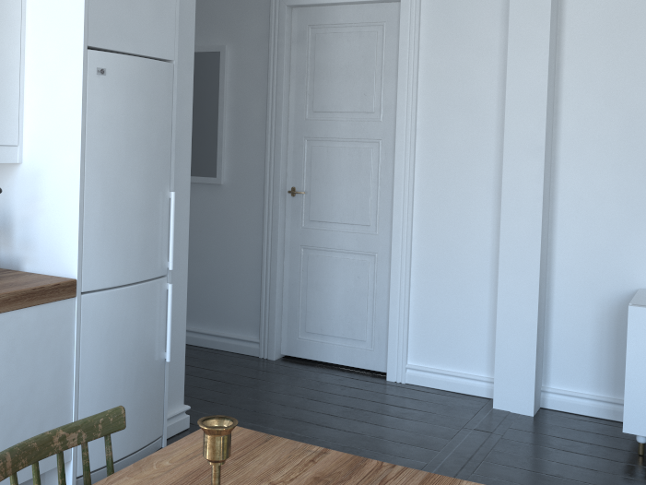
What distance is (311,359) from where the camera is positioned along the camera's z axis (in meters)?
5.46

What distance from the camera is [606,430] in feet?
14.5

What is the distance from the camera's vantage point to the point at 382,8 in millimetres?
4999

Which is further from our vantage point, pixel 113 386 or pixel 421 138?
pixel 421 138

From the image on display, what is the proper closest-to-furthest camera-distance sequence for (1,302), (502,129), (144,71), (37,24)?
1. (1,302)
2. (37,24)
3. (144,71)
4. (502,129)

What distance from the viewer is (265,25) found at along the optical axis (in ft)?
17.4

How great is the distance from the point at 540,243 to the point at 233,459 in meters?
2.93

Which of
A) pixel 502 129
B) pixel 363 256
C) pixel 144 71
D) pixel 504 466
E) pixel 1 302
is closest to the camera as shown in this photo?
pixel 1 302

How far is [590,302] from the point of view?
459cm

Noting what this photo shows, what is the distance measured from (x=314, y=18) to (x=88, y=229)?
2.56 m

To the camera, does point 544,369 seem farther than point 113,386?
Yes

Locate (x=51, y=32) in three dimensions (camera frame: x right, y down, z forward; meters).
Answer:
(-1.11, -0.85, 3.21)

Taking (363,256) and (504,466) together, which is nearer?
(504,466)

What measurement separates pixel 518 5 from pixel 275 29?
5.38ft

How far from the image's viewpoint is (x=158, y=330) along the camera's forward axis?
3.76m

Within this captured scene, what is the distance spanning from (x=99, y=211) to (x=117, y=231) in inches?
5.4

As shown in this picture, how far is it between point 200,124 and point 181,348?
2.03 m

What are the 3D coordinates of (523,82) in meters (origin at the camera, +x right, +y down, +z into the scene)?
(1.10, -0.88, 4.42)

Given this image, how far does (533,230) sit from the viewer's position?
14.7 ft

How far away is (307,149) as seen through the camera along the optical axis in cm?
533

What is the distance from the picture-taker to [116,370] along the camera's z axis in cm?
350

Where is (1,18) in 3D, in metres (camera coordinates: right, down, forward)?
(-1.29, -0.89, 3.15)

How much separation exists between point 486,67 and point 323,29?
3.73 ft
